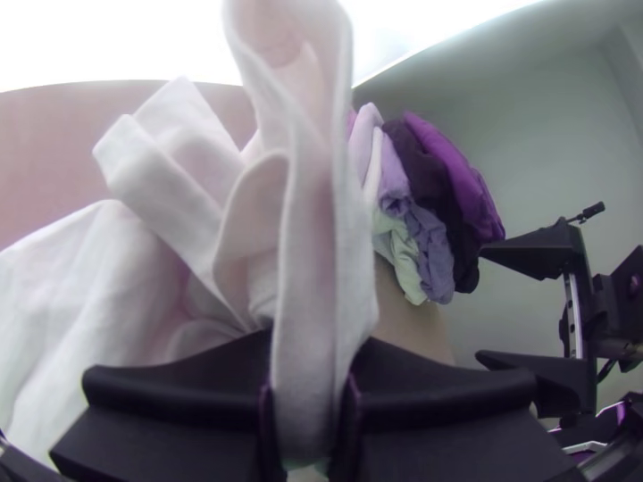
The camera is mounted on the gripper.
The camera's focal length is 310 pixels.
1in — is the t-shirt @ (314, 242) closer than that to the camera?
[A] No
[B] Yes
A
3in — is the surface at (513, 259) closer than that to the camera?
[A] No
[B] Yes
A
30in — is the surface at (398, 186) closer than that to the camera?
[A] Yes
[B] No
A
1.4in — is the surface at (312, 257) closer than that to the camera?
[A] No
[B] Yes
A
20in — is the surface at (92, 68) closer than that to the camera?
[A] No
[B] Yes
B
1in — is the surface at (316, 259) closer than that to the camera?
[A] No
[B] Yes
A
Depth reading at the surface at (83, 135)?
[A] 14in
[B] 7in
B
